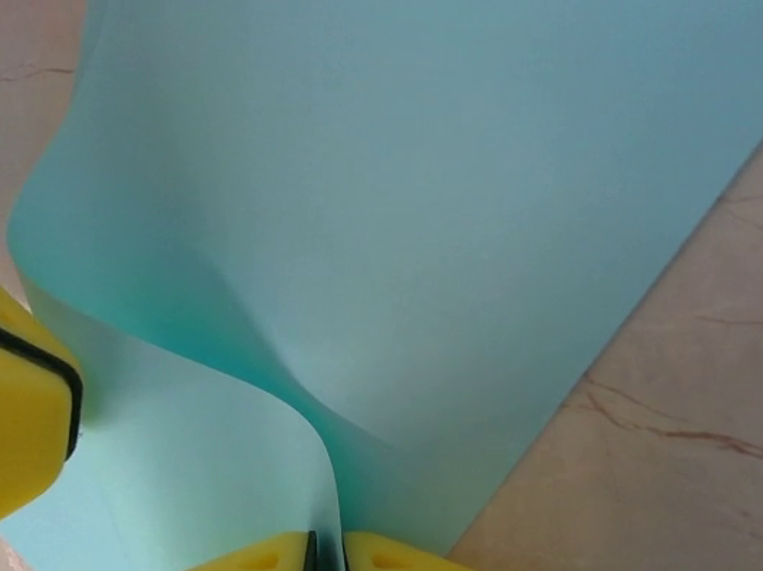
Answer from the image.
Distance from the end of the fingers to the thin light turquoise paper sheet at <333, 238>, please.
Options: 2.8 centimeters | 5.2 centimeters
5.2 centimeters

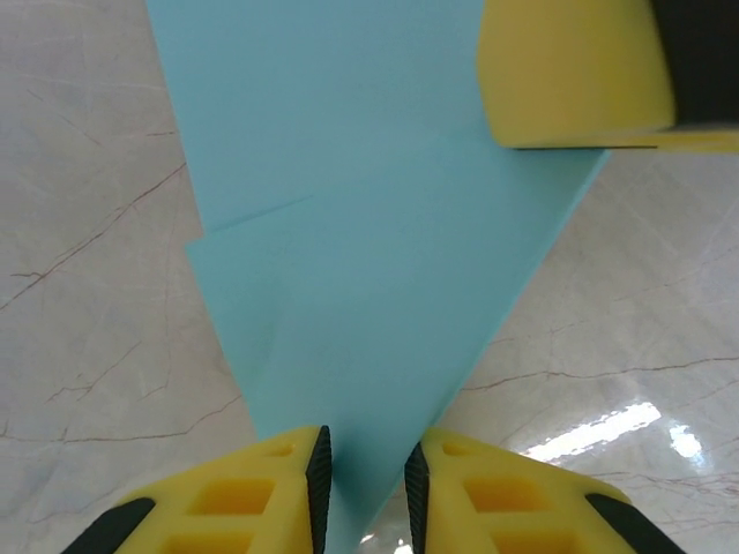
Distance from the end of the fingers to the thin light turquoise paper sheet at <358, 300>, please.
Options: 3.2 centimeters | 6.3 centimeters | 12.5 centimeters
3.2 centimeters

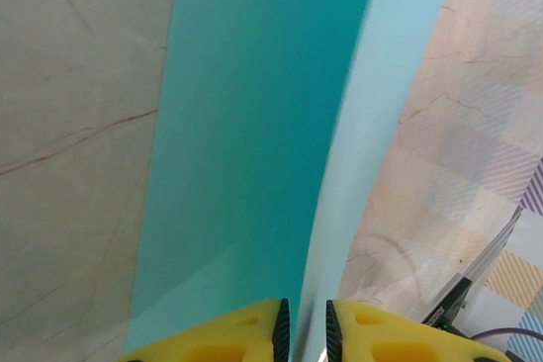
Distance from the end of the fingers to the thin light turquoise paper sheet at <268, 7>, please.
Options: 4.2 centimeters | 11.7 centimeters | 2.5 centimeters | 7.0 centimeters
7.0 centimeters

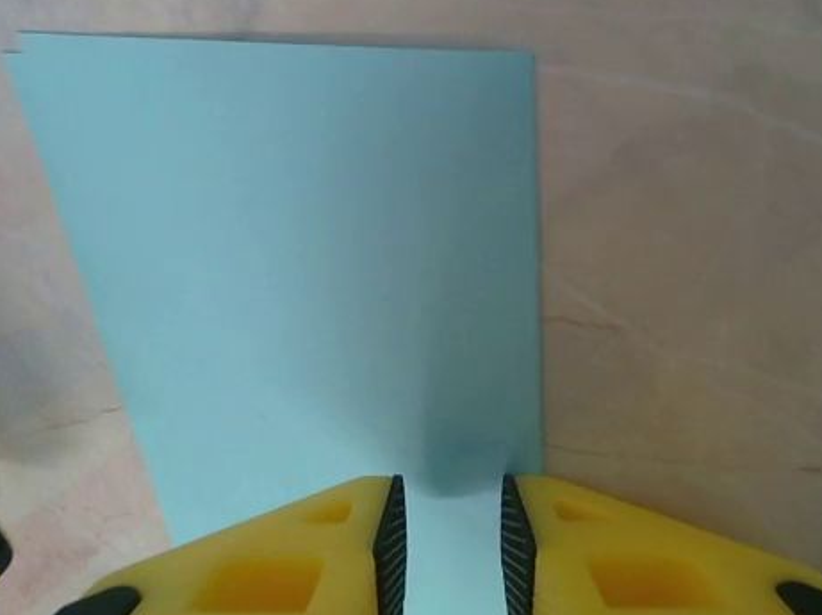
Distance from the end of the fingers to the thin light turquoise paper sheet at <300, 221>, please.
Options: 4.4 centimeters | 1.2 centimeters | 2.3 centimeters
4.4 centimeters

